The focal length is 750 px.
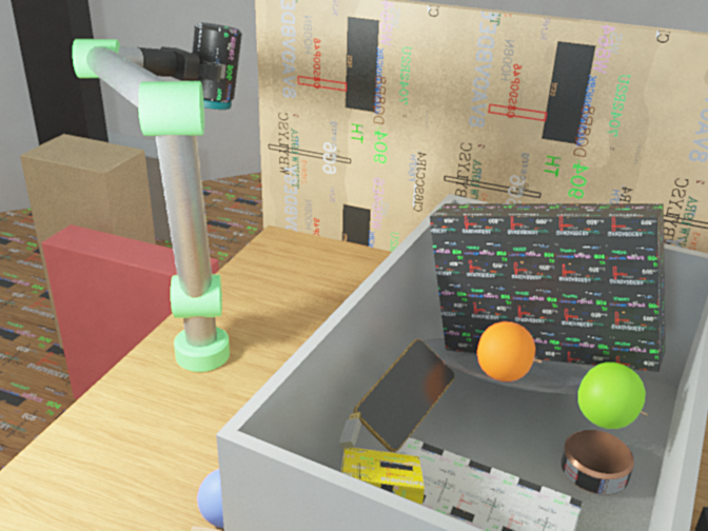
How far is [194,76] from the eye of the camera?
4.389 ft

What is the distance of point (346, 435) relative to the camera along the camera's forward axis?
0.795 metres

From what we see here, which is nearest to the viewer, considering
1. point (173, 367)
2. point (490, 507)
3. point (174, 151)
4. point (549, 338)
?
point (490, 507)

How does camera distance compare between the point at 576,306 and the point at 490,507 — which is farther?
the point at 576,306

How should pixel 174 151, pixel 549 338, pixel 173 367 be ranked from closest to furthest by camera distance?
pixel 174 151 < pixel 549 338 < pixel 173 367

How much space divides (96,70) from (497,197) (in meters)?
0.687

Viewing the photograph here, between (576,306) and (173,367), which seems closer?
(576,306)

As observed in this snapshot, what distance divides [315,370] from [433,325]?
0.427 metres

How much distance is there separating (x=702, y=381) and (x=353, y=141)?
2.519 feet

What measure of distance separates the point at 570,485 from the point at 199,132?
2.045 feet

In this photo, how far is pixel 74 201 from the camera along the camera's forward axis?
85.93 inches

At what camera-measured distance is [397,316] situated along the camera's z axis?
1.037 m

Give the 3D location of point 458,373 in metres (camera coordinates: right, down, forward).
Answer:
(0.156, 0.161, 1.121)

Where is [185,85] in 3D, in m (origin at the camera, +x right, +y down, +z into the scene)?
(-0.190, -0.203, 0.851)

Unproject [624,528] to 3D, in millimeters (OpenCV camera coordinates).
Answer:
(317, 308, 881)

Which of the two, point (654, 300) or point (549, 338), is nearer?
point (654, 300)

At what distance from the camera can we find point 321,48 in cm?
129.8

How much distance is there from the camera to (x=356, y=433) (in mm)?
798

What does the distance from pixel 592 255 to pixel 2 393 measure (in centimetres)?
202.4

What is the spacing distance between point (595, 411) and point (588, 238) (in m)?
0.202

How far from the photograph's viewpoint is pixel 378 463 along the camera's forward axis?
768 mm

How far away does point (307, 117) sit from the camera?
137.1 centimetres

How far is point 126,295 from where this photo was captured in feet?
6.582
